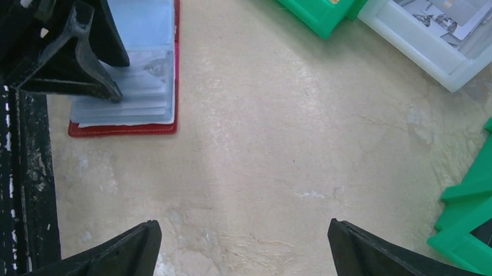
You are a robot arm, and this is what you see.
Input: How far forward is the pale grey credit card near 460,0, measured from the fingertips along where the gripper points?
Output: 10.4 in
Input: The gripper needs to line up with the pale grey credit card near 460,0; what side-to-side move does that take?
Output: right by 9.0 in
